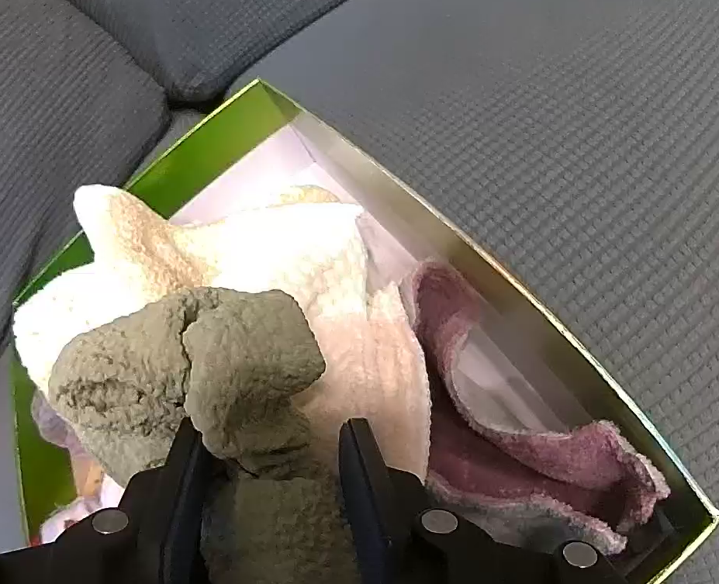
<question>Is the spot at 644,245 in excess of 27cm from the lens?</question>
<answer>no</answer>
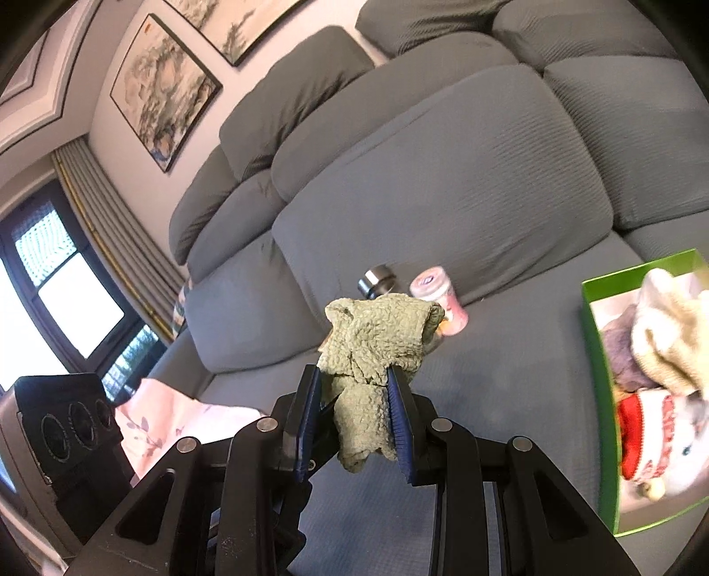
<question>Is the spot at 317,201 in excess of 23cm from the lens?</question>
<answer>yes</answer>
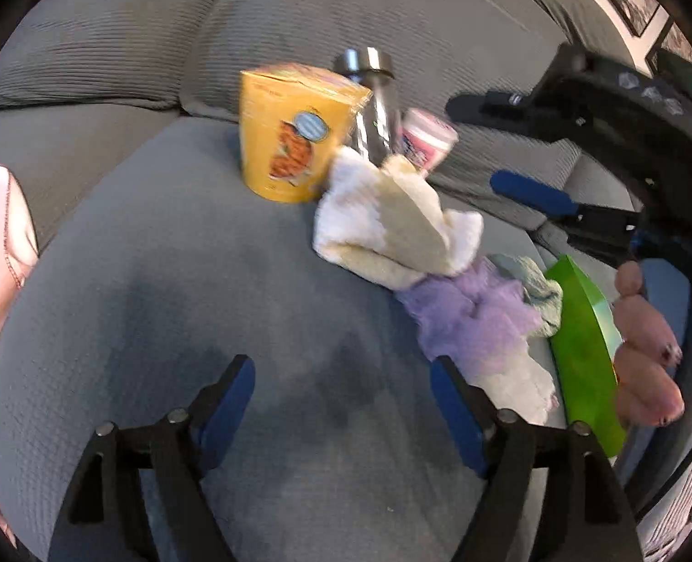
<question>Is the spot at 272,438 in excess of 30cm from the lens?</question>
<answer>no</answer>
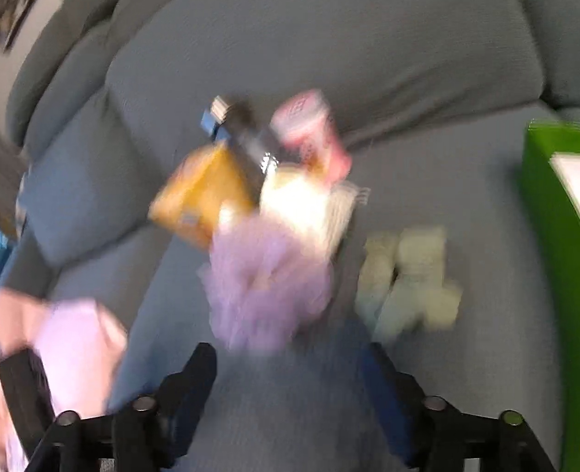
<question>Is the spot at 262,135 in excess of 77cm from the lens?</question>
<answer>no</answer>
